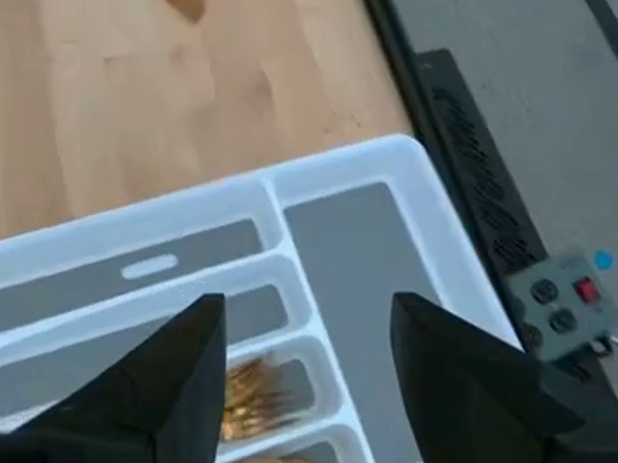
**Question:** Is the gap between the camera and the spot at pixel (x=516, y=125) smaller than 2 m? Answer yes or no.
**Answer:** yes

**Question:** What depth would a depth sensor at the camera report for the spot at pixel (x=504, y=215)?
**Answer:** 0.810 m, roughly.

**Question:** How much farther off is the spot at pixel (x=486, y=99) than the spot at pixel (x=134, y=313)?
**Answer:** by 1.197 m

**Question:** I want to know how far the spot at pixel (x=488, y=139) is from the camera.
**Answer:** The depth is 0.853 m.

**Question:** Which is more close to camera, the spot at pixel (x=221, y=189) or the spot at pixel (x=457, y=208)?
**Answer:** The nearer one is the spot at pixel (x=221, y=189).

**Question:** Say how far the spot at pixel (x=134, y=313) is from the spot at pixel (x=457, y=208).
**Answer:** I'd say 0.271 m.

